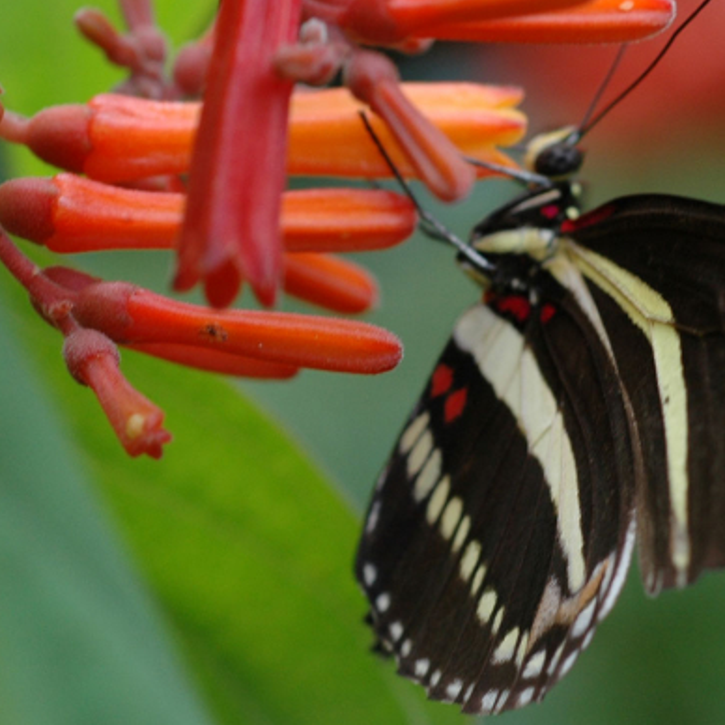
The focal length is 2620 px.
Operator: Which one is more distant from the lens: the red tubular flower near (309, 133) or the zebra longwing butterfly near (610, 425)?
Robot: The zebra longwing butterfly
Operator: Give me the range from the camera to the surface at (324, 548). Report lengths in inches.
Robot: About 7.4 in
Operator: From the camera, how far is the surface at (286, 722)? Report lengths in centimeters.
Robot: About 19.0 cm
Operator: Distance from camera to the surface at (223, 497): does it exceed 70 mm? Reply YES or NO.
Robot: YES
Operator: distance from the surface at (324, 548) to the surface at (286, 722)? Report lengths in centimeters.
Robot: About 1.4 cm
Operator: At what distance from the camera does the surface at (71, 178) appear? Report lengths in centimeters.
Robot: About 17.1 cm
